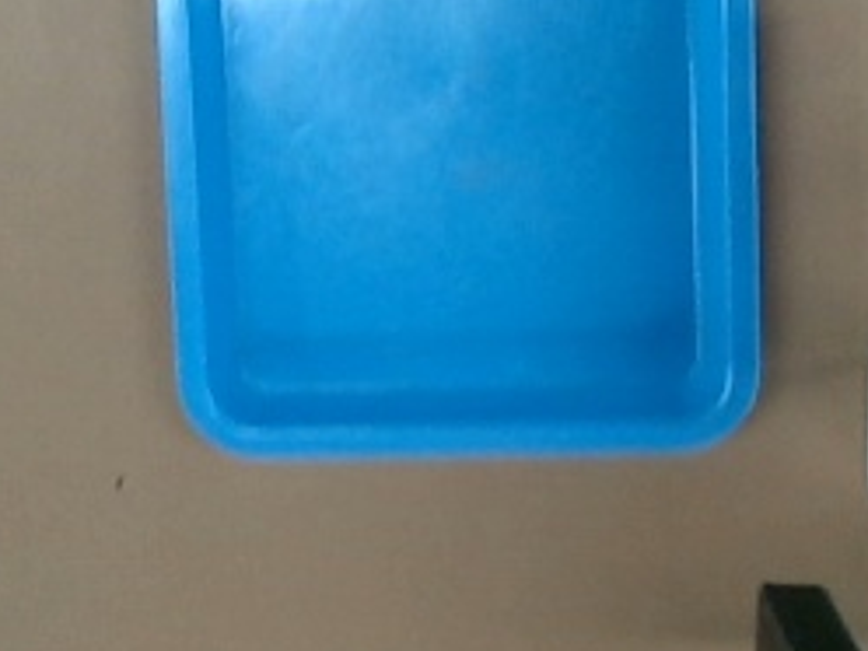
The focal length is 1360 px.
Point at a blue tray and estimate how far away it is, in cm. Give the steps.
Location: (456, 29)
Opposite edges: (162, 93), (749, 71)
Size in the image = sqrt((749 - 162)**2 + (93 - 71)**2) = 587 px
Physical size ~ 26.3 cm
Distance from the camera = focal length * physical size / size in the image = 1360 * 26.3 / 587 = 60.9 cm
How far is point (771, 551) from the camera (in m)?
0.642
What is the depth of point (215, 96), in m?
0.629
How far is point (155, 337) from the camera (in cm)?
65.0
